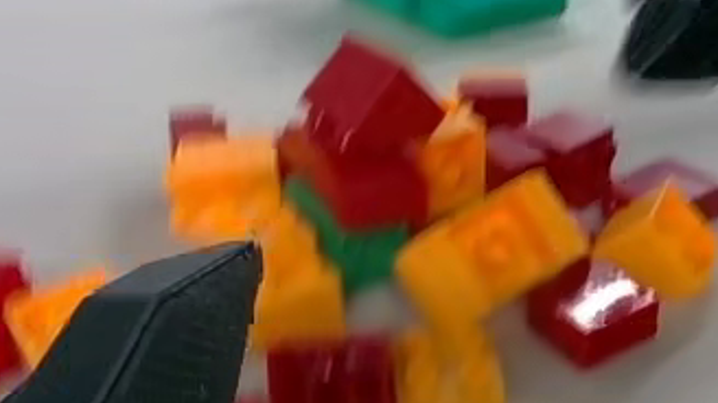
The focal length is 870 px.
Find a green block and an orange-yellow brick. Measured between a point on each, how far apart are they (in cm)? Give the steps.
Green block: at (362, 257), depth ≈ 28.6 cm
Orange-yellow brick: at (657, 239), depth ≈ 26.8 cm
Offset across the image ≈ 9.4 cm
Depth offset = 28.6 - 26.8 = 1.8 cm
Straight-line distance = √(offset across the image² + depth offset²) = √(9.4² + 1.8²) = 9.6 cm
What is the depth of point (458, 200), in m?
0.300
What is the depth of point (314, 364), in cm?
22.2
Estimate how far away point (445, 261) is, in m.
0.242
